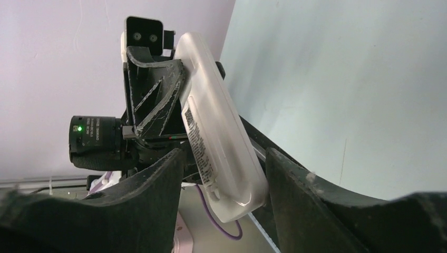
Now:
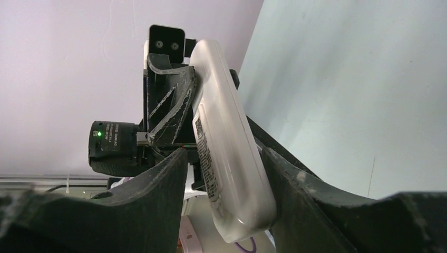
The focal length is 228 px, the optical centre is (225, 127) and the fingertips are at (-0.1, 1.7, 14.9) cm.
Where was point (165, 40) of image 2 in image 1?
[143, 32]
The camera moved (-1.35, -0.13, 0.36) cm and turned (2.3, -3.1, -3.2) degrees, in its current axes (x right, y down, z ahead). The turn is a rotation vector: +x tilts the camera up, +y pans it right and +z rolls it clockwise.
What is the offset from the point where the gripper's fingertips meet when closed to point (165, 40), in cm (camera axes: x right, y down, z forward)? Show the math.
In image 1: (143, 32)
Lens distortion: too large to triangulate
Estimated depth: about 26.2 cm
Right of the camera = (x - centre x) * depth / focal length = (165 - 225) * 26.2 / 228 = -6.9 cm
Down from the camera = (y - centre y) * depth / focal length = (40 - 127) * 26.2 / 228 = -10.0 cm
From the fingertips = (right, down, depth) - fingertips = (-6.9, -10.0, 26.2) - (-0.1, 1.7, 14.9) = (-6.8, -11.7, 11.3) cm
Between the fingers? no
